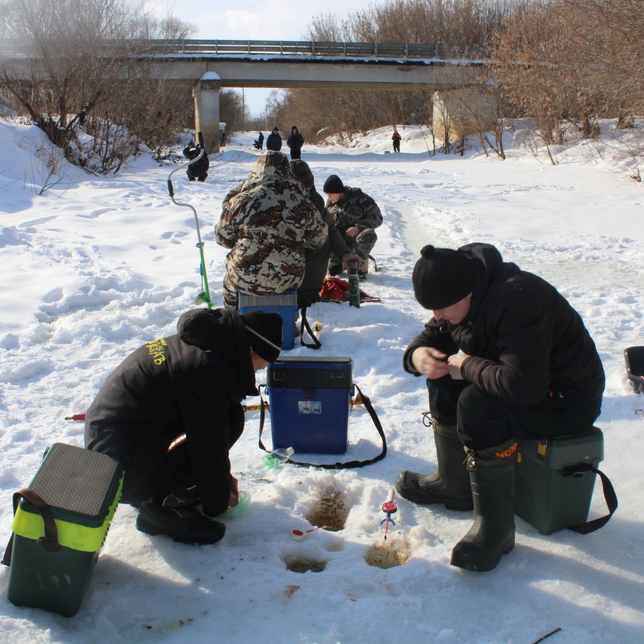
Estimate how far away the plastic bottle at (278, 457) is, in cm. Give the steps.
Opposite edges: (264, 464), (293, 448)
Physical span ≈ 16.8 cm
Span in the image = √((293 - 264)² + (464 - 448)²) = 33 px
Focal length ≈ 640 px
Depth = focal length · physical span / span in the image = 640 · 16.8 / 33 = 325.8 cm
